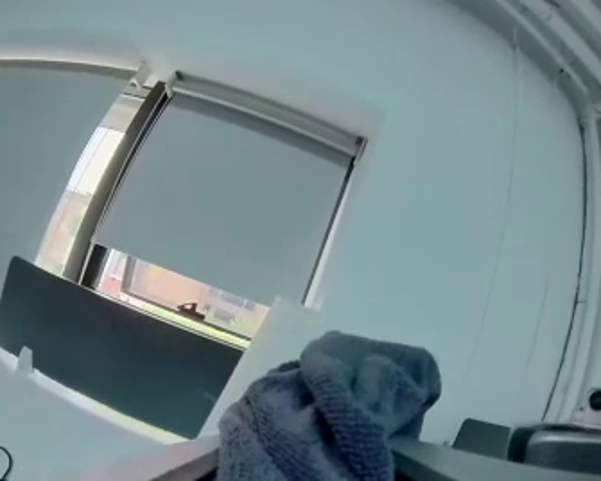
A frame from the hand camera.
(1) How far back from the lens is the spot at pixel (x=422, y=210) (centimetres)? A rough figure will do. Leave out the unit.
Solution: 76
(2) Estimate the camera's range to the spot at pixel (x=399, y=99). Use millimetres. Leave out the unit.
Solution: 842
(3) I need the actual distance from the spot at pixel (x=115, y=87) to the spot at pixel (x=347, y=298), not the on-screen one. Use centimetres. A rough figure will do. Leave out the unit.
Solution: 111
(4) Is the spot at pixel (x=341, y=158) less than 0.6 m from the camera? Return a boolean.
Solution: false
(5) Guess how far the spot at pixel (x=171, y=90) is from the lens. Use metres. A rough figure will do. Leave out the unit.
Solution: 0.94
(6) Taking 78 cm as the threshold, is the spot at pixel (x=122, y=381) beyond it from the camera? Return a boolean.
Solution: false
